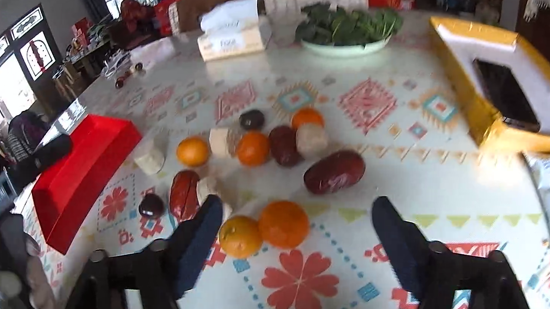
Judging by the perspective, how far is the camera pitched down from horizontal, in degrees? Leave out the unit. 47
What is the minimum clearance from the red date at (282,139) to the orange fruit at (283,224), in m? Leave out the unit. 0.05
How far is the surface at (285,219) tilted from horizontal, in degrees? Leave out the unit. 15
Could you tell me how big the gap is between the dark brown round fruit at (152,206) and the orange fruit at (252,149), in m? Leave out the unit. 0.09
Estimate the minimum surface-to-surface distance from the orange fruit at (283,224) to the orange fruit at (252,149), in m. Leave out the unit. 0.06
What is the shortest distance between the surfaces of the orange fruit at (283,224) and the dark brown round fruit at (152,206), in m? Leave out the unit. 0.11
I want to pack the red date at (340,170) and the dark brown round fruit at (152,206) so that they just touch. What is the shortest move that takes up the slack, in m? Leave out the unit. 0.14
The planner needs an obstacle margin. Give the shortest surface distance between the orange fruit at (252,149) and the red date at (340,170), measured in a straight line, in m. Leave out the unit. 0.05
